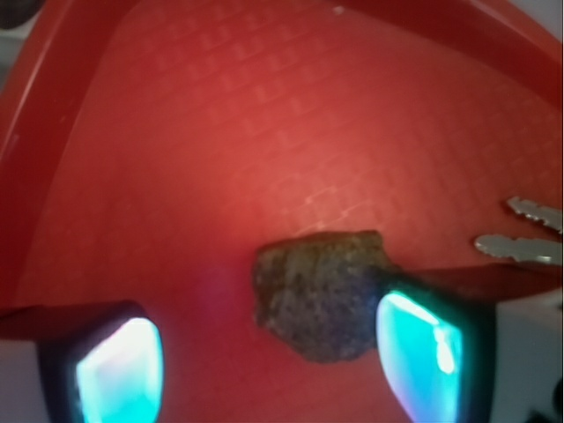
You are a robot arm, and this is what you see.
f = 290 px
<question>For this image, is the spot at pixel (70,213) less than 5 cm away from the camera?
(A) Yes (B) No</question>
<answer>(B) No</answer>
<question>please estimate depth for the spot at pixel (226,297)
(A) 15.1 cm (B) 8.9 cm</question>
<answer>(B) 8.9 cm</answer>
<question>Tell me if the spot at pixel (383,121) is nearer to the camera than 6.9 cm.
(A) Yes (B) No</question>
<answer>(B) No</answer>
